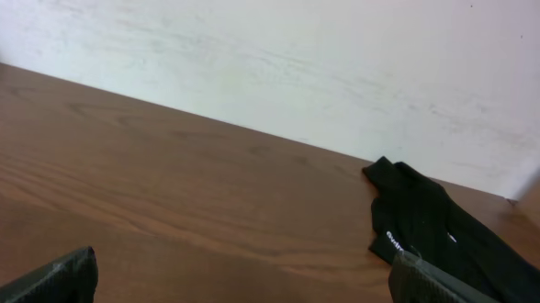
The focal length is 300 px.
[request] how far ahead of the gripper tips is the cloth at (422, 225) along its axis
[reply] 0.284 meters
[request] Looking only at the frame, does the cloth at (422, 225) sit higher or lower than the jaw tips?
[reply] Higher
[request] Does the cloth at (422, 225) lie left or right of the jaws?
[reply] Right
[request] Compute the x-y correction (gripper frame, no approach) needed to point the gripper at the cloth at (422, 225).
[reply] Right by 0.258 meters; down by 0.188 meters
